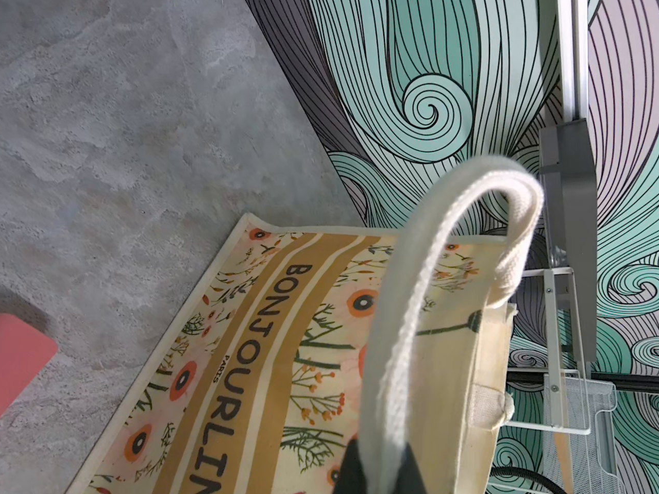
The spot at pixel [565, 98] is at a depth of 417 millimeters.
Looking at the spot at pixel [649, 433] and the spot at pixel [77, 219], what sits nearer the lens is the spot at pixel [77, 219].
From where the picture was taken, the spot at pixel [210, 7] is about 452 millimeters away.
